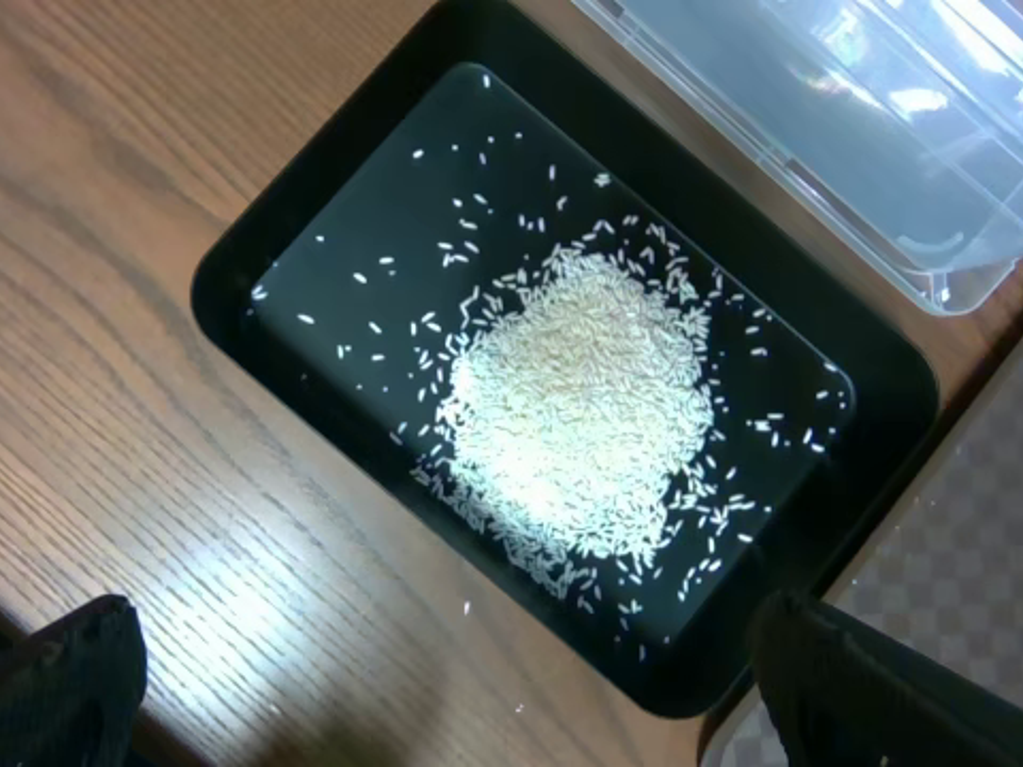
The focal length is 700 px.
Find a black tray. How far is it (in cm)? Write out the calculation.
Location: (474, 75)
Edge pixels: (319, 134), (832, 574)
Apparent size = √((832 − 319)² + (574 − 134)²) = 676 px
Real size ≈ 28.4 cm
Distance = focal length × real size / apparent size = 700 × 28.4 / 676 = 29.4 cm
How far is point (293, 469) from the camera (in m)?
0.308
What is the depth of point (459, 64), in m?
0.322
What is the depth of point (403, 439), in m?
0.309
